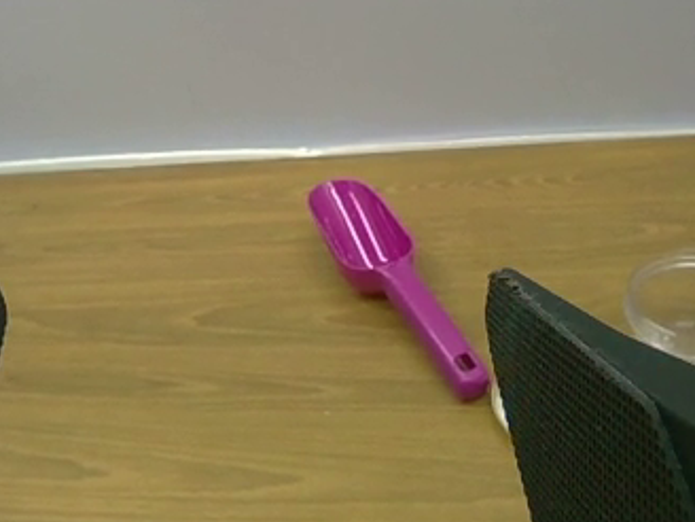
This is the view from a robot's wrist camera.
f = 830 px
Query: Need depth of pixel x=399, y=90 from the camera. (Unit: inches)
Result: Roughly 31.5 in.
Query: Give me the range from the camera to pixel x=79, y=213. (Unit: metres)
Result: Roughly 0.830 m.
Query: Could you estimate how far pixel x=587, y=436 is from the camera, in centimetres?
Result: Roughly 10.7 cm.
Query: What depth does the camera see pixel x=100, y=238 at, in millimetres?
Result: Roughly 786 mm.
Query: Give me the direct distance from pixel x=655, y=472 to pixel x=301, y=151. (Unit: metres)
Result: Roughly 0.776 m.
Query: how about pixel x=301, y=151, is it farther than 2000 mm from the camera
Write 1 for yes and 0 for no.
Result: 0
